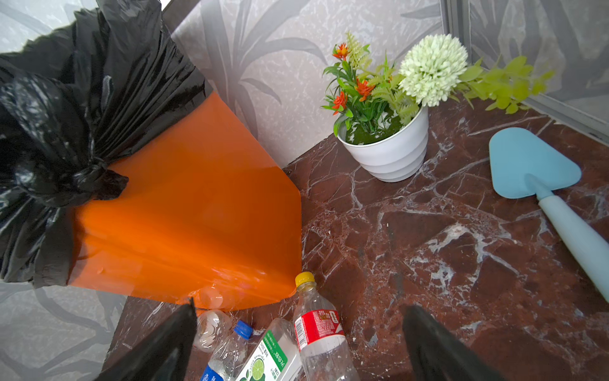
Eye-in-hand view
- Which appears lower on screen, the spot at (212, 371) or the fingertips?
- In the frame, the spot at (212, 371) appears lower than the fingertips.
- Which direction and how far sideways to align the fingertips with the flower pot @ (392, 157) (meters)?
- Around 0.139 m to the right.
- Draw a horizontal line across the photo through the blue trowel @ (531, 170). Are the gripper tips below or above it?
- The gripper tips appear below the blue trowel @ (531, 170) in the photo.
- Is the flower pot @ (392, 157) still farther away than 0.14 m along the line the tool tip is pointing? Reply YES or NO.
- YES.
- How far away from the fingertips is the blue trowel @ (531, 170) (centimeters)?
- The gap is 34.4 cm.
